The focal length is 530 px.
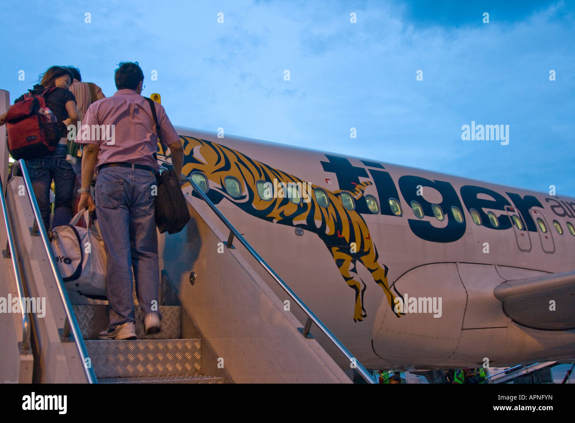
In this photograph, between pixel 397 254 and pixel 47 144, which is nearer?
pixel 47 144

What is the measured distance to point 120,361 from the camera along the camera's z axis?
3307 millimetres

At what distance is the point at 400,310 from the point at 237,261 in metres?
4.07

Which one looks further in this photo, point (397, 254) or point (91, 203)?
point (397, 254)

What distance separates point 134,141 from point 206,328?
1.45 meters

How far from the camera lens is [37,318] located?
284 centimetres

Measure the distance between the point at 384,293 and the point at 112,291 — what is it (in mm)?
4479

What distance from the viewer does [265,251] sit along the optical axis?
246 inches

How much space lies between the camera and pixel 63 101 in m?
4.50

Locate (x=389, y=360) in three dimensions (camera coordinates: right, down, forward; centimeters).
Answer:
(144, 210, 746)

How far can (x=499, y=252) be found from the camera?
28.7 ft

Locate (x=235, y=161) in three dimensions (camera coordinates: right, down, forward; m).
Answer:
(-0.66, -0.64, 6.77)

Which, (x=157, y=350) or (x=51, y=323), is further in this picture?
(x=157, y=350)

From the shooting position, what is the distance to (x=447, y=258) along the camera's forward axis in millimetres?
7980

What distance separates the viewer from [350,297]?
6.81 m

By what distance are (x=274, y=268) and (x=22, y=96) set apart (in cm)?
317

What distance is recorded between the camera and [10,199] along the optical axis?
162 inches

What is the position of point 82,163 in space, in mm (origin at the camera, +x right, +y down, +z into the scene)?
(-1446, -336, 3738)

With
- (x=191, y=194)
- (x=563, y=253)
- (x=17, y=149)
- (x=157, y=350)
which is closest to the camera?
(x=157, y=350)

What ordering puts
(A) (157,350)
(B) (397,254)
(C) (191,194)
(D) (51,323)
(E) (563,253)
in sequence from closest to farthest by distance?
1. (D) (51,323)
2. (A) (157,350)
3. (C) (191,194)
4. (B) (397,254)
5. (E) (563,253)

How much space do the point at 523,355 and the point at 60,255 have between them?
24.7 feet

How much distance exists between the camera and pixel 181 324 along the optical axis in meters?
4.08

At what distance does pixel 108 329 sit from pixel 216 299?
2.60ft
